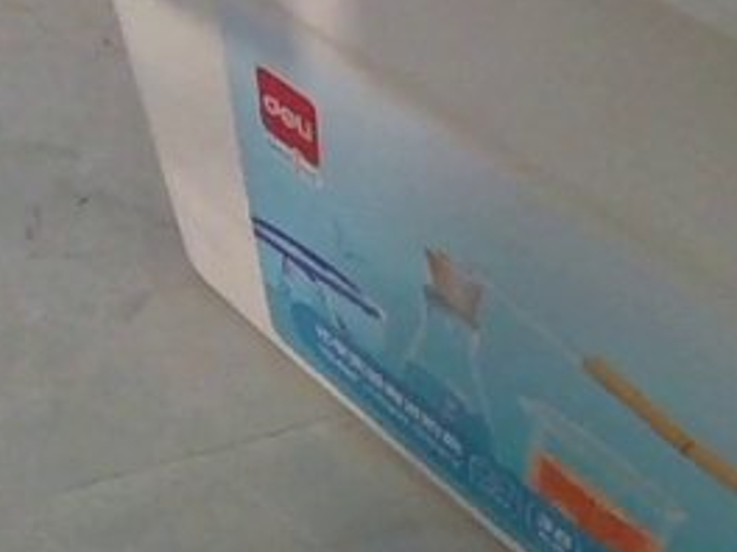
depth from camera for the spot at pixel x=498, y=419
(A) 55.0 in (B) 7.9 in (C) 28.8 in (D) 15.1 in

B

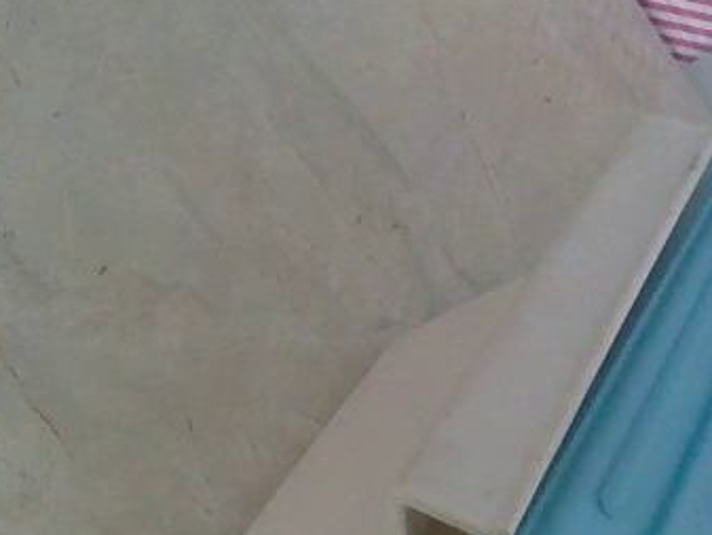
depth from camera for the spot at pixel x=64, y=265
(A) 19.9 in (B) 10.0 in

B

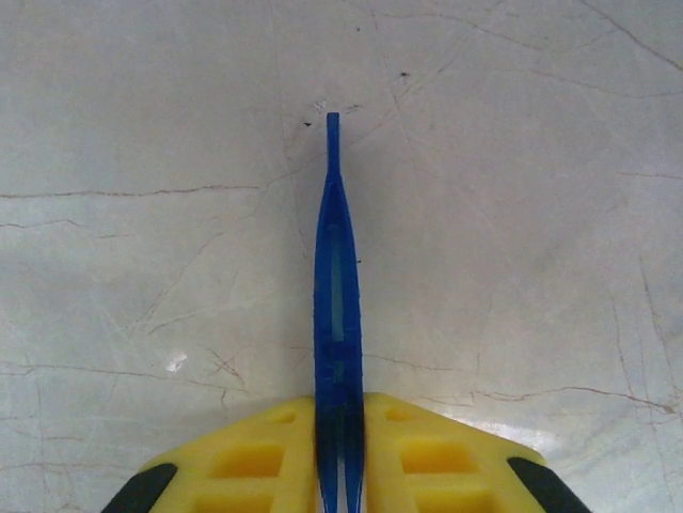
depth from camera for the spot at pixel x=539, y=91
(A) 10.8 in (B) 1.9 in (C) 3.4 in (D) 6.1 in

C

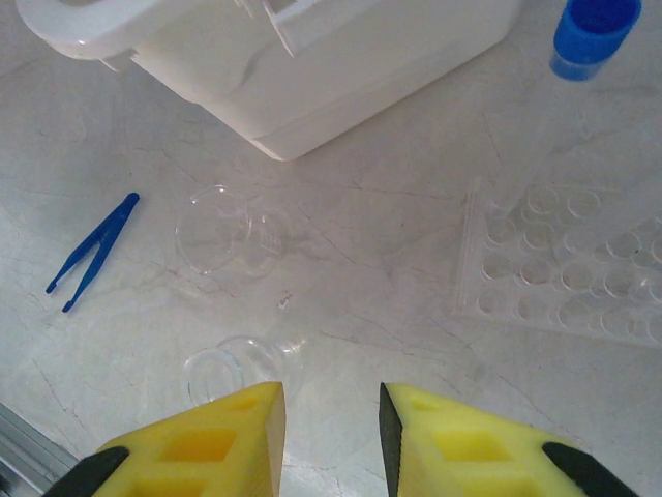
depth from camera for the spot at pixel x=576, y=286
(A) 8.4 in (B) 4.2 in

A

